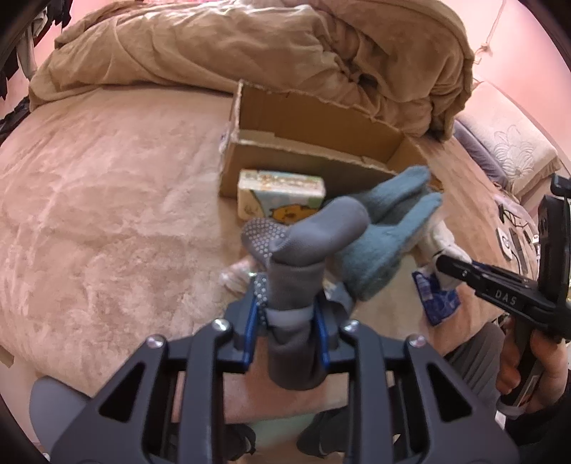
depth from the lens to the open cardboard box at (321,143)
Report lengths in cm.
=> Estimated at 28.0 cm.
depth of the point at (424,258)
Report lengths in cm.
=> Estimated at 22.8 cm.
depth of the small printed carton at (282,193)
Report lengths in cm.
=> Estimated at 15.5 cm.
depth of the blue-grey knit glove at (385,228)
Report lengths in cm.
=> Estimated at 14.1 cm.
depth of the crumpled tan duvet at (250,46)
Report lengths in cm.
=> Estimated at 27.2 cm.
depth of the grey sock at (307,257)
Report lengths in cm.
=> Estimated at 9.5 cm.
